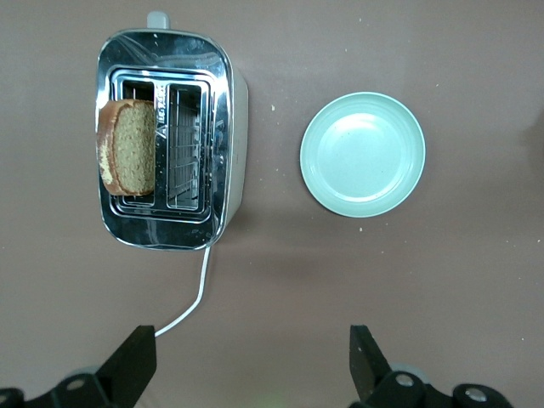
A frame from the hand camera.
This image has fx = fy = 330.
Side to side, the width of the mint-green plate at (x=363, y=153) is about 20.0 centimetres.
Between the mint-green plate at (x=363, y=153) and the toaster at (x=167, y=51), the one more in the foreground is the toaster.
